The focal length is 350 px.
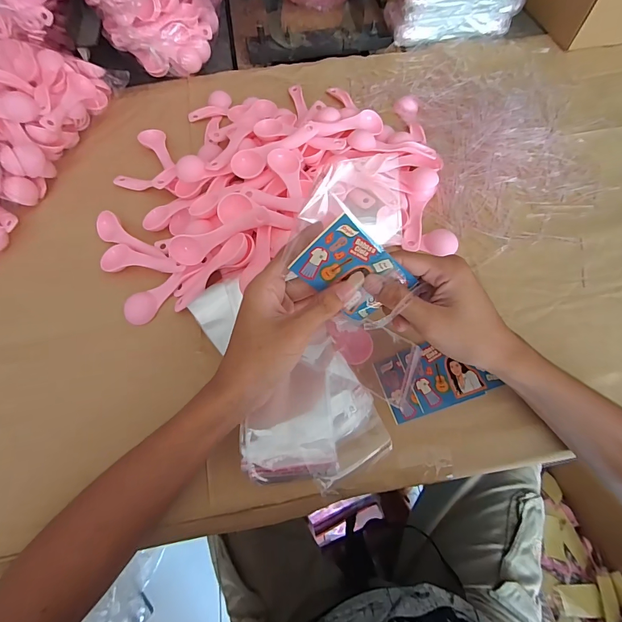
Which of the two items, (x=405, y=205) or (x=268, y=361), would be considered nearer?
(x=268, y=361)

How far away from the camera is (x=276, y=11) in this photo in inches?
21.27

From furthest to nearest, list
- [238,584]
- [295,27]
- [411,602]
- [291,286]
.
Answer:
[295,27], [238,584], [411,602], [291,286]

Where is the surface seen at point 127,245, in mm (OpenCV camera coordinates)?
(-213, -78, 403)

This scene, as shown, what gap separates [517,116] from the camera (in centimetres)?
44.3

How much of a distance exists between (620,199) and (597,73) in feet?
0.869

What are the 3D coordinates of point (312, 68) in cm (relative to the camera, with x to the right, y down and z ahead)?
(0.2, -39.7, 54.4)

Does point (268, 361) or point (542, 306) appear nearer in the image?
point (268, 361)

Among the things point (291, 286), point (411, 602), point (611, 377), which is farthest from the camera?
point (411, 602)

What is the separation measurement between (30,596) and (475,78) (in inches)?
29.11

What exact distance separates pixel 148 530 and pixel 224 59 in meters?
0.653

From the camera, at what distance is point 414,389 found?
1.134 ft

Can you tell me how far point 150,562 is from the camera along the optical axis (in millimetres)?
1039

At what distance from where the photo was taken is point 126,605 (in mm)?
978

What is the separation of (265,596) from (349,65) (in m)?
0.789

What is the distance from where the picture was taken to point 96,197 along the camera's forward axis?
17.65 inches

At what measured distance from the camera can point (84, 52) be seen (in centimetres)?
48.4

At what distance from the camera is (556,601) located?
3.175 ft

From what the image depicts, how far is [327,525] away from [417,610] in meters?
0.673

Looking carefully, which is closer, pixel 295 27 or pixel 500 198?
pixel 500 198

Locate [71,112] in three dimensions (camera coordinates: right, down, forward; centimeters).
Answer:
(-32.5, -27.1, 45.6)

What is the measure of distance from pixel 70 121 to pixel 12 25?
17.0 centimetres

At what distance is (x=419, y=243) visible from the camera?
400mm
